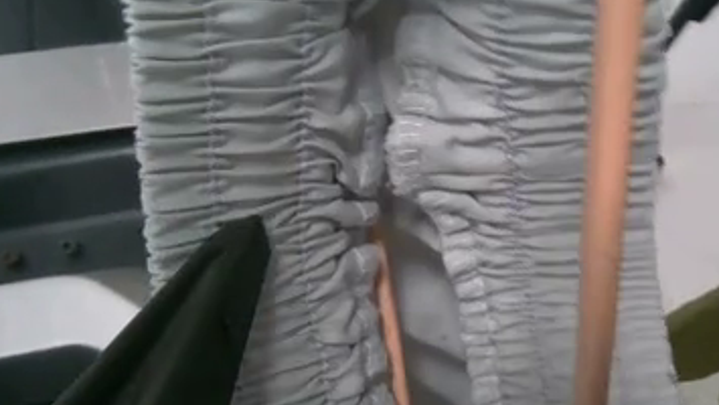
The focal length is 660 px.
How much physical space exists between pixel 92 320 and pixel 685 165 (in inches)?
48.46

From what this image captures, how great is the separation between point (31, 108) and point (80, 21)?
5.4cm

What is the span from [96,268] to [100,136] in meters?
0.062

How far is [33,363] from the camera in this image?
0.304 m

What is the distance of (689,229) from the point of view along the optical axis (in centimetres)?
118.8

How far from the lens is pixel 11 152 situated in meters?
0.335

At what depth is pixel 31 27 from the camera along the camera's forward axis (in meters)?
0.361

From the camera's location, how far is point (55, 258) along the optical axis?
0.333m

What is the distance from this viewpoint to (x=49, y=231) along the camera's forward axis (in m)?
0.338

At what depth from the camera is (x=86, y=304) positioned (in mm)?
312

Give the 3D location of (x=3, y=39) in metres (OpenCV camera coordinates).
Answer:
(-0.171, -0.078, 0.355)

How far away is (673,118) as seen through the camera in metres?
1.289

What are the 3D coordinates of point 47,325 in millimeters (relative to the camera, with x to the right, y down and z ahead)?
(-135, 55, 308)

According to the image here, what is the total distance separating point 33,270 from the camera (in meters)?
0.331

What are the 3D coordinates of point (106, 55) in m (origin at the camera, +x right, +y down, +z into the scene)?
(-0.121, -0.071, 0.348)
